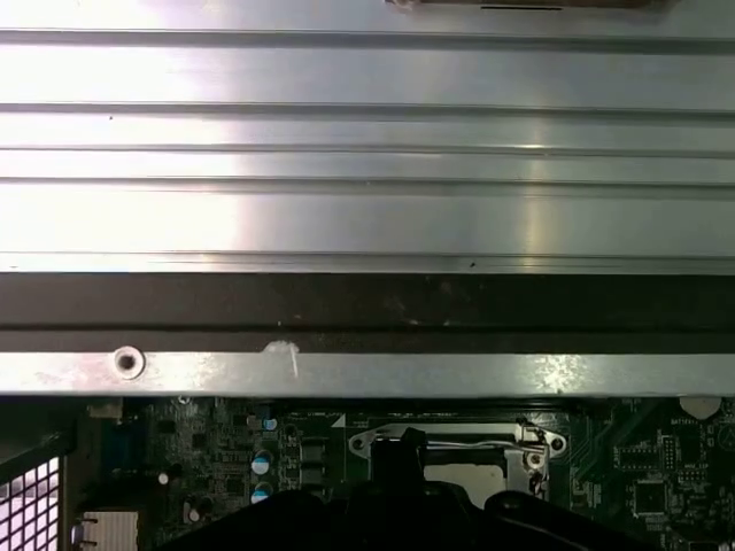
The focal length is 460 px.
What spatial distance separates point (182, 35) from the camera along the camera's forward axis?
0.771 feet

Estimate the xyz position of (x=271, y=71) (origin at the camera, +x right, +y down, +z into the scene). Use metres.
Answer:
(-0.049, -0.109, 0.235)

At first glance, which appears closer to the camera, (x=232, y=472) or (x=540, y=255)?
(x=232, y=472)

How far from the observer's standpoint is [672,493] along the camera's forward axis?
0.217m

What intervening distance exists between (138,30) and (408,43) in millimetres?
141

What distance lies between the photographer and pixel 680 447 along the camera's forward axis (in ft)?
0.716

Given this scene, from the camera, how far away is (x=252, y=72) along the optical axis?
23.5cm

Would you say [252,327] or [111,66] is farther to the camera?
[111,66]

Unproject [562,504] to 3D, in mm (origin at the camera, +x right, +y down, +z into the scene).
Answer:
(94, 107, 217)

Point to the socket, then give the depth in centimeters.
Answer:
(459, 451), 21.1 centimeters

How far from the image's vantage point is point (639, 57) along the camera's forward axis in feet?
0.780

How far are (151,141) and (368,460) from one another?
195 mm

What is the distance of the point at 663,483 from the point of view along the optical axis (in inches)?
8.56

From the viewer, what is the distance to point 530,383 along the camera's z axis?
6.8 centimetres

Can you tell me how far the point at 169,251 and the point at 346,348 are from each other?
0.636 feet

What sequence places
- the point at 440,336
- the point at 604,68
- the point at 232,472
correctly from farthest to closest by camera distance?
the point at 604,68 → the point at 232,472 → the point at 440,336

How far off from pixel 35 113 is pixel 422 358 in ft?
0.871

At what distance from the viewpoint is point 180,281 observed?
6.7cm
